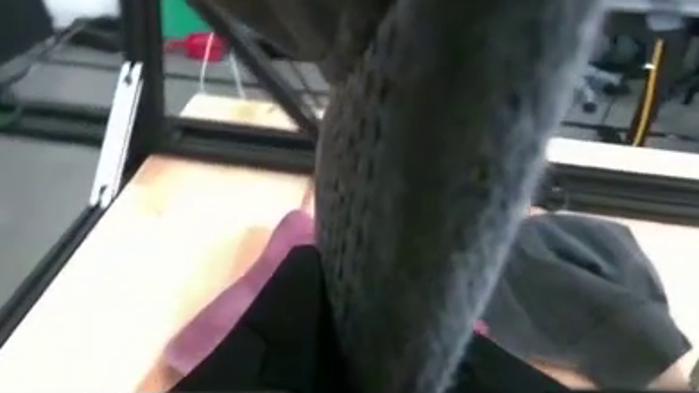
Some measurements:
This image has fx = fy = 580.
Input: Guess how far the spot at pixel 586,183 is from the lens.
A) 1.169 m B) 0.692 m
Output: B)
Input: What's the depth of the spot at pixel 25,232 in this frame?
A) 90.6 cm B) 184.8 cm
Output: B)
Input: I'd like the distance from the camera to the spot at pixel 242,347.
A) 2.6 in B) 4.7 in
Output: A)
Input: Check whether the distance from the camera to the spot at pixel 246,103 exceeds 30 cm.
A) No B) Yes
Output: B)
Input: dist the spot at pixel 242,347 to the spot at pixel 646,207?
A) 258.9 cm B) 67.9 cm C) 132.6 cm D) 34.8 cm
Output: B)
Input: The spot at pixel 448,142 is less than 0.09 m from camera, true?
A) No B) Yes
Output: B)
